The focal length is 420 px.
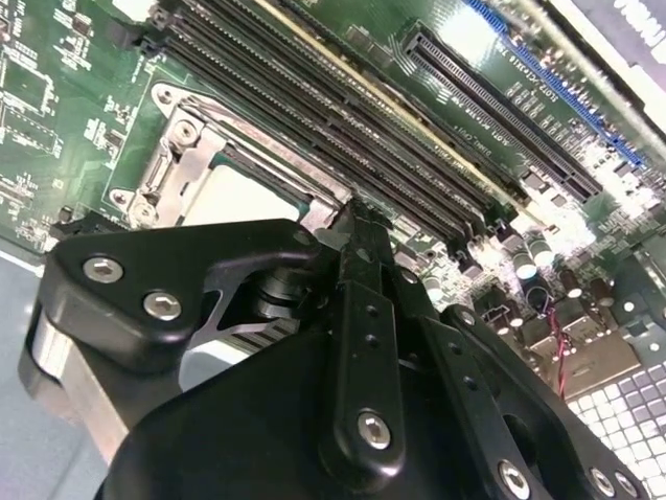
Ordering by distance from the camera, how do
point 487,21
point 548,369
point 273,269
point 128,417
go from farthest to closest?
point 548,369 > point 487,21 > point 273,269 > point 128,417

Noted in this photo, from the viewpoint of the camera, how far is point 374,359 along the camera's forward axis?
77 mm

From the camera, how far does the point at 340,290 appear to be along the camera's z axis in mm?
97

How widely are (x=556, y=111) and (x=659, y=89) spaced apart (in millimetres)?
75

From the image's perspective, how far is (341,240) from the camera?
0.13 metres

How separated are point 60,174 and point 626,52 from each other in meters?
0.20

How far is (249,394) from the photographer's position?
67mm

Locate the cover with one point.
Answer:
[182,155]

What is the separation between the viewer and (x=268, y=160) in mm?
160

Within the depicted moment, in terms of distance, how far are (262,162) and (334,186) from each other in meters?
0.03

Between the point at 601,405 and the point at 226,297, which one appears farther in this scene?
the point at 601,405

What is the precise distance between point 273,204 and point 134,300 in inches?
4.11

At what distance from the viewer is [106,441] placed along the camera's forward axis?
65 mm

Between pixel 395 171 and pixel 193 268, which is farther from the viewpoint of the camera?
pixel 395 171

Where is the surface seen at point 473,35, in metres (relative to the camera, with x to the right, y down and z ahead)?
(0.044, -0.068, 0.129)

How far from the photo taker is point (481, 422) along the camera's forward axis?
0.239 feet

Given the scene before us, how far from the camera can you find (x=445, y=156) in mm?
154

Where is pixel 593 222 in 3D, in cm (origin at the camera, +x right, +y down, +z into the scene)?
(10.7, -1.1, 16.9)

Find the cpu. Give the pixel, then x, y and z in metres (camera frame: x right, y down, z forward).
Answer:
(234, 197), at (-0.040, -0.021, 0.167)
